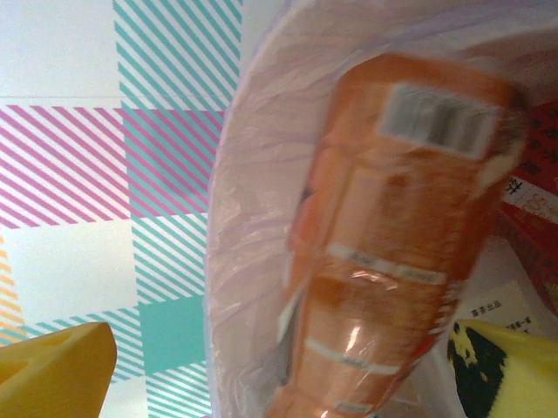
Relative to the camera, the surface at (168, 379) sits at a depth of 14.1 inches.
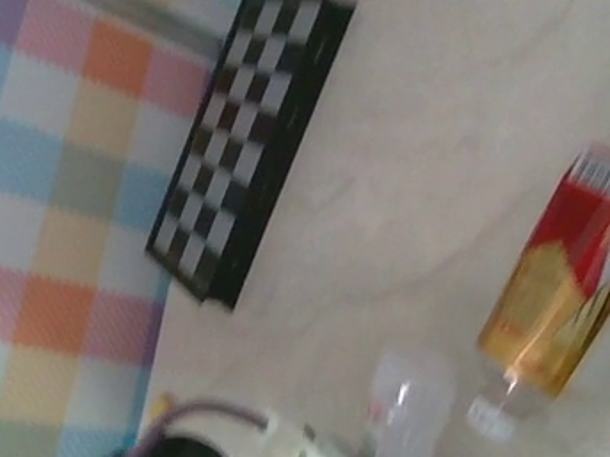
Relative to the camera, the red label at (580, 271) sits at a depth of 15.3 inches.
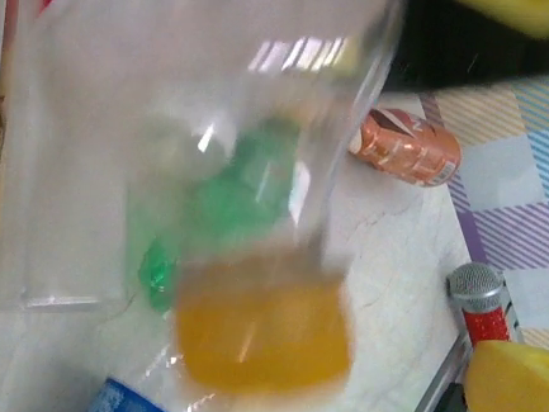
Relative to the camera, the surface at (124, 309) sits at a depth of 10.4 inches.
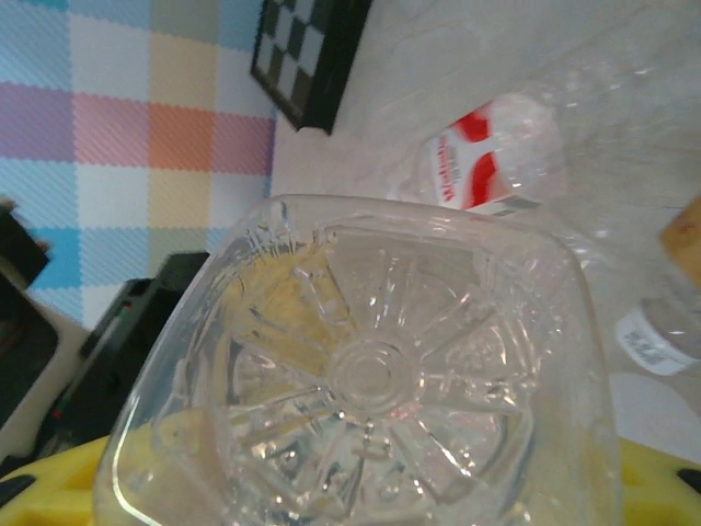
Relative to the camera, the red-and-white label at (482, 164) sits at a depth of 9.1 inches.
